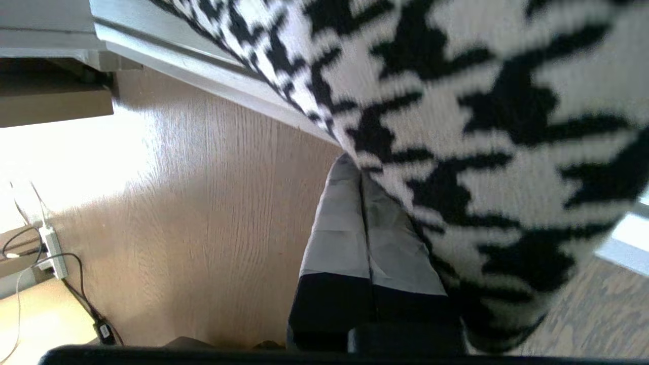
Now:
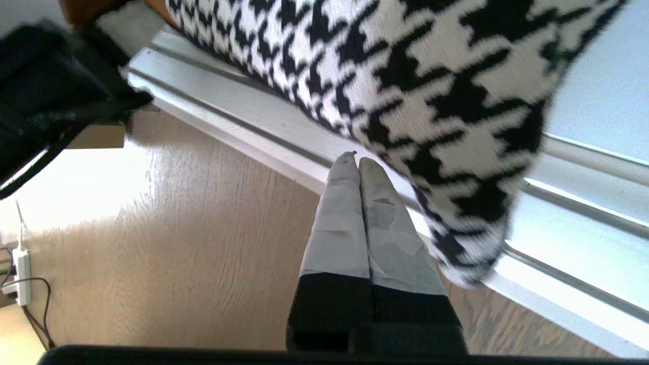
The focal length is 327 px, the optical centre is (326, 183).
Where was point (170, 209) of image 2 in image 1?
[173, 175]
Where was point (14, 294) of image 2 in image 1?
[50, 269]
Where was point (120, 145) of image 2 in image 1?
[110, 111]
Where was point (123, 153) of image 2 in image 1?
[117, 119]
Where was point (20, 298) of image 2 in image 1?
[57, 273]
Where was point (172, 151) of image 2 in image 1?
[164, 112]
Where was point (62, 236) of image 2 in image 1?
[78, 213]
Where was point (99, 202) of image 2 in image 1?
[104, 175]
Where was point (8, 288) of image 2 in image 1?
[43, 264]
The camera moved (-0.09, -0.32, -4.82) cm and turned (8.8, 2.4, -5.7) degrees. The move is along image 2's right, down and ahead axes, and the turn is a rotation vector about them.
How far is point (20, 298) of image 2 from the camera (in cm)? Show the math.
Same point in image 1: (57, 273)
Lens distortion: small
Corrected for the turn = (57, 273) rotated by (-8.8, -2.4, 5.7) degrees = (7, 303)
Disparity in x = 7 - 20 = -13 px
Pixels from centre = 7 - 326 = -319 px
Depth = (focal length * move right - pixels from centre * move ahead) / disparity = (327 * (-0.09) - (-319) * (-4.82)) / (-13) = (-29.43 - 1537.58) / (-13) = -1567.01 / (-13) = 120.5 cm
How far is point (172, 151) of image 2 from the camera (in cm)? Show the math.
Same point in image 1: (164, 112)
Lens distortion: small
Corrected for the turn = (164, 112) rotated by (-8.8, -2.4, 5.7) degrees = (156, 146)
Disparity in x = 156 - 172 = -16 px
Pixels from centre = 156 - 326 = -170 px
Depth = (focal length * move right - pixels from centre * move ahead) / disparity = (327 * (-0.09) - (-170) * (-4.82)) / (-16) = (-29.43 - 819.4) / (-16) = -848.83 / (-16) = 53.1 cm
